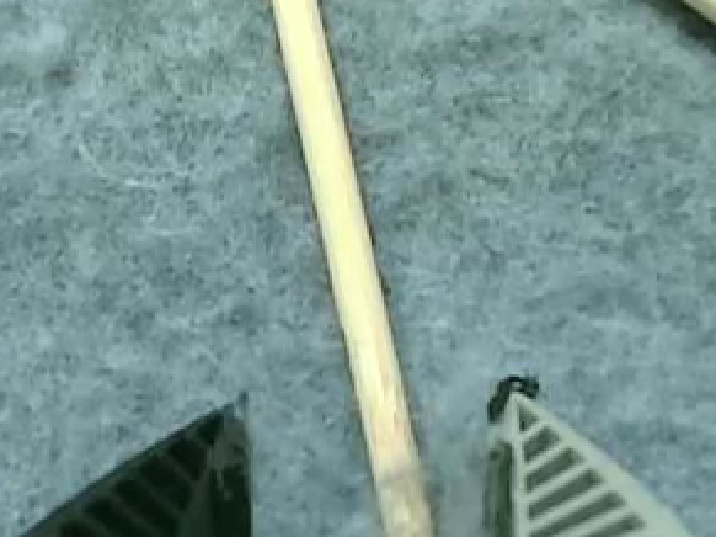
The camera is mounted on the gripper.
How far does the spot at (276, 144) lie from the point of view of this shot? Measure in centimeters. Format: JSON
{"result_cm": 13.9}
